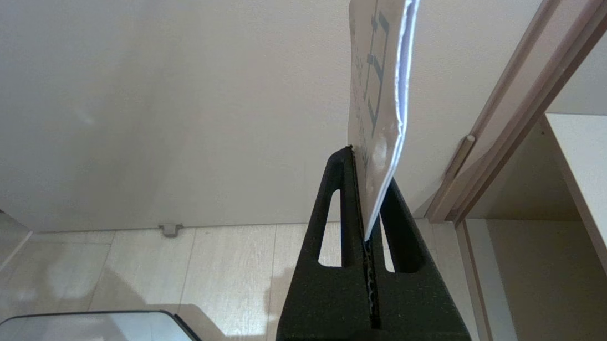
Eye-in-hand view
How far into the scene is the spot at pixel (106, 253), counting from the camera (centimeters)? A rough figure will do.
It's about 83cm away.
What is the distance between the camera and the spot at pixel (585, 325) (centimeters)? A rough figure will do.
It's roughly 64cm from the lens.
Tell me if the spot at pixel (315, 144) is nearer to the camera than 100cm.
yes
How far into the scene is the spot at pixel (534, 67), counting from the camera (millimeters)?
Roughly 460mm.
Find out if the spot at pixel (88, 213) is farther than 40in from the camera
no
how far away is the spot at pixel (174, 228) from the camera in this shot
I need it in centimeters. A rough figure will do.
The depth is 83cm.
